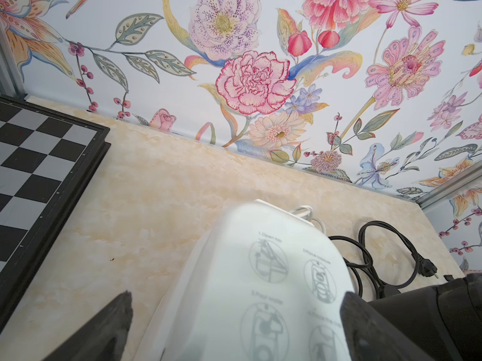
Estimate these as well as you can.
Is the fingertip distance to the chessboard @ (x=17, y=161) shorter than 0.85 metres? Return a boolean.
True

